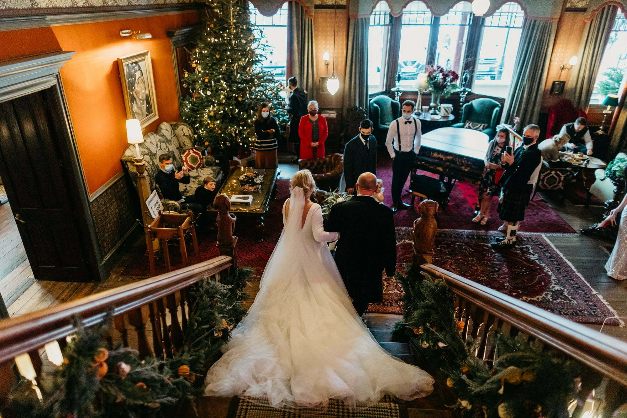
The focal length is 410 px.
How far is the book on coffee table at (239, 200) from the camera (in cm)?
592.6
